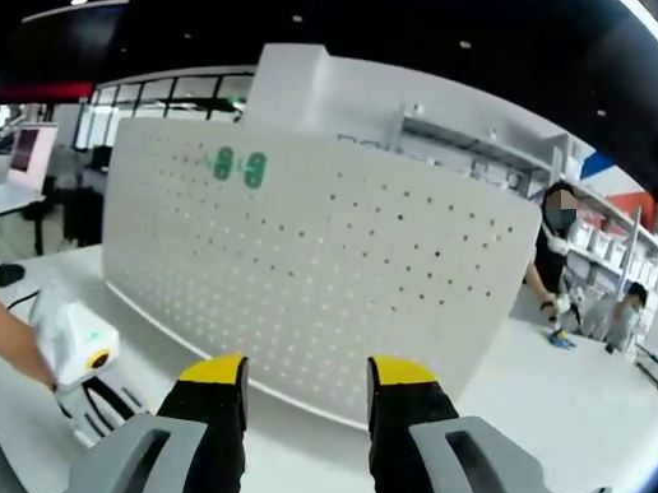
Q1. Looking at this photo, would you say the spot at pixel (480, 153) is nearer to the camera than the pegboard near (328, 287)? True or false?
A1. false

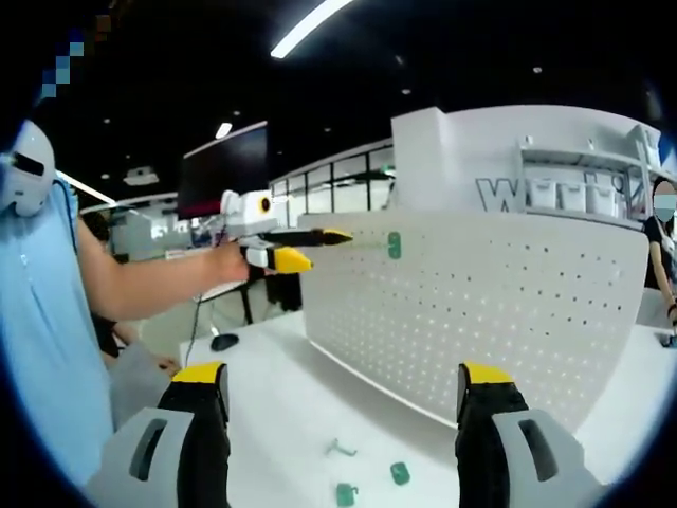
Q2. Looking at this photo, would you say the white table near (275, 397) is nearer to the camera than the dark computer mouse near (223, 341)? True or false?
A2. true

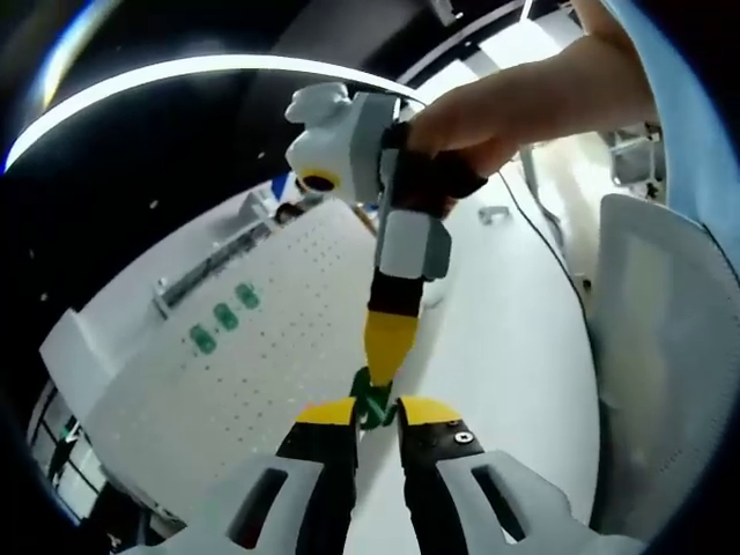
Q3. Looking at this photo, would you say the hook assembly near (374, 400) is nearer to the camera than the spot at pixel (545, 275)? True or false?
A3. true

